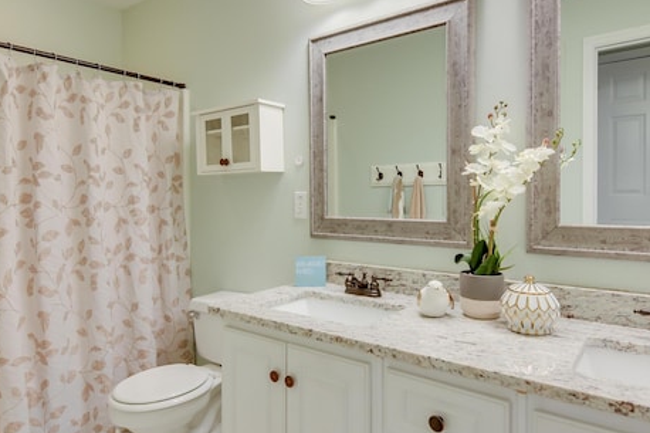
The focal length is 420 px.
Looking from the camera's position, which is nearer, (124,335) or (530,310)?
(530,310)

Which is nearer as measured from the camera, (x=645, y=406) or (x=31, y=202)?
(x=645, y=406)

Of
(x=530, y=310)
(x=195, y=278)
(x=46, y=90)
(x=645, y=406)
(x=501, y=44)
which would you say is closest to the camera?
(x=645, y=406)

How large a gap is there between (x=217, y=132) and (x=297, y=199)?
0.58 meters

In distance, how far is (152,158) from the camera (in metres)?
2.38

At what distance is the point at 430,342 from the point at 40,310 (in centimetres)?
176

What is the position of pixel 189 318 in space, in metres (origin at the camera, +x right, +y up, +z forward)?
(-0.80, -0.60, 2.54)

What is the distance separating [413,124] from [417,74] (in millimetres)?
195

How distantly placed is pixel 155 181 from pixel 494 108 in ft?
5.97

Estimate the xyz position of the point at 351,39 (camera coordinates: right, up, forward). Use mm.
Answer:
(114, 768, 1810)

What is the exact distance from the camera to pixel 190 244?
103 inches

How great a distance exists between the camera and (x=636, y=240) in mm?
1230

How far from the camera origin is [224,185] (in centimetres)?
241

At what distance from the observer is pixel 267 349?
139 cm

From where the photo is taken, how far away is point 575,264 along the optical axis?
134 cm

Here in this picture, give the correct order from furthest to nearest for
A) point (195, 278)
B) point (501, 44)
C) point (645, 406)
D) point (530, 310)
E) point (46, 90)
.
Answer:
point (195, 278), point (46, 90), point (501, 44), point (530, 310), point (645, 406)

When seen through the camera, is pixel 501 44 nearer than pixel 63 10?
Yes

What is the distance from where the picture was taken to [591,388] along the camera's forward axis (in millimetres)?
835

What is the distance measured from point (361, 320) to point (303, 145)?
2.86 ft

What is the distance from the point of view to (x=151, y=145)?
7.78ft

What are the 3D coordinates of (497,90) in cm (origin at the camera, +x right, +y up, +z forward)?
(60, 44, 146)

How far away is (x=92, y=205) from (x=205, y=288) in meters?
0.78

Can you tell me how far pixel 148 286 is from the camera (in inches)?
90.2
